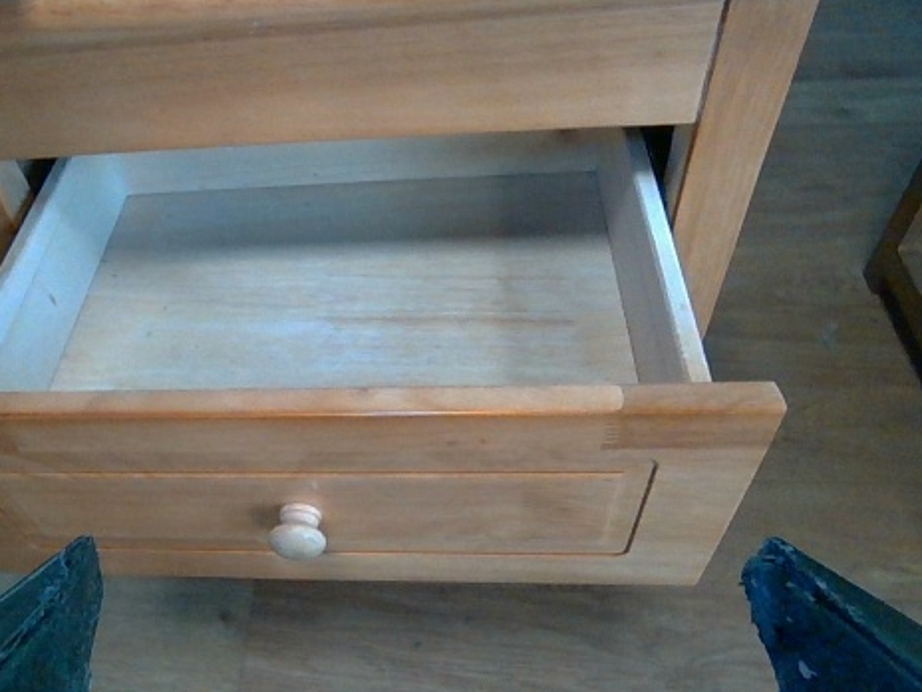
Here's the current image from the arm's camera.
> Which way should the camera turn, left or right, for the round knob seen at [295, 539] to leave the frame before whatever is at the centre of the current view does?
right
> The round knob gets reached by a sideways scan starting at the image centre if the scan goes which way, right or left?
left
